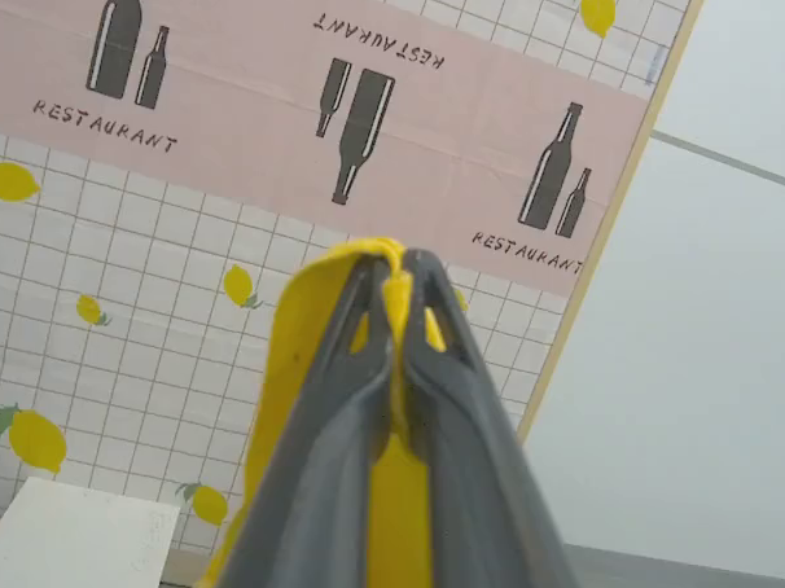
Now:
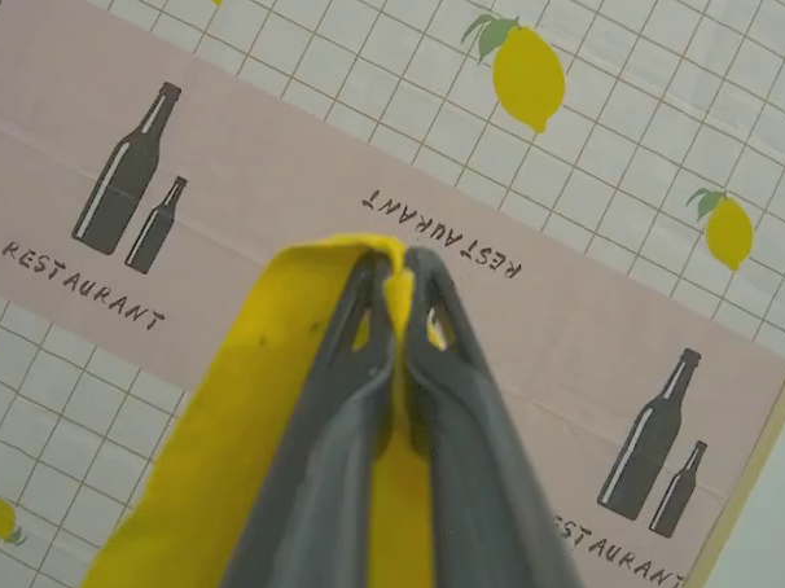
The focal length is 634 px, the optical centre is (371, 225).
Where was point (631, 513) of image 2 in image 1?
[542, 225]
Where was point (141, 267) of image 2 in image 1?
[149, 104]
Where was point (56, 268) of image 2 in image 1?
[80, 116]
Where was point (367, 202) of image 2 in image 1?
[317, 24]
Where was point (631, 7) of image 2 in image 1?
out of view
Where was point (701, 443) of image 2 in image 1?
[587, 169]
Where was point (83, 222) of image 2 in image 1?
[92, 75]
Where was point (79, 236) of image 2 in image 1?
[92, 87]
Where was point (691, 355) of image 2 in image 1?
[575, 107]
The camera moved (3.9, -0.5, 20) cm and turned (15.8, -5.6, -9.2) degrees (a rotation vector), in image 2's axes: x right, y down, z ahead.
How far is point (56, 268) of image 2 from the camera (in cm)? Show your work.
Match in image 1: (80, 116)
Lens distortion: small
Without the rotation = (80, 116) rotated by (-15.8, 5.6, 9.2) degrees = (163, 254)
Shift in x = 163 - 56 = 107 px
Pixels from centre = 163 - 371 = -208 px
Depth = (focal length * move right - pixels from centre * move ahead) / shift = (634 * 3.9 - (-208) * 20) / 107 = (2472.6 - (-4160)) / 107 = 6632.6 / 107 = 62.0 cm
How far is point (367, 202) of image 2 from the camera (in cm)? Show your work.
Match in image 1: (317, 24)
Lens distortion: small
Without the rotation = (317, 24) rotated by (-15.8, 5.6, 9.2) degrees = (398, 204)
Shift in x = 398 - 367 = 31 px
Pixels from centre = 398 - 371 = 27 px
Depth = (focal length * move right - pixels from centre * move ahead) / shift = (634 * 3.9 - 27 * 20) / 31 = (2472.6 - 540) / 31 = 1932.6 / 31 = 62.3 cm
